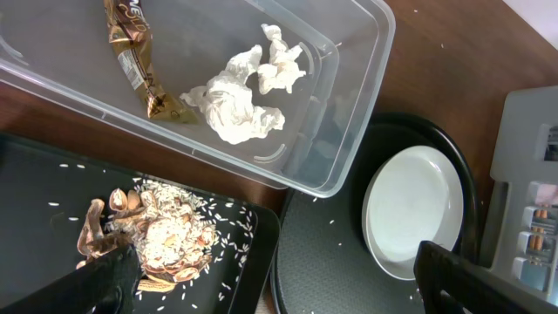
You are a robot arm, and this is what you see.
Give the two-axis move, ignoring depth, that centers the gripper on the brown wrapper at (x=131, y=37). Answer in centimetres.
left: 12.3 centimetres, up: 5.9 centimetres
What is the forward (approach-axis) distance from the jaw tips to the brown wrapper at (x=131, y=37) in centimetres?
18.2 centimetres
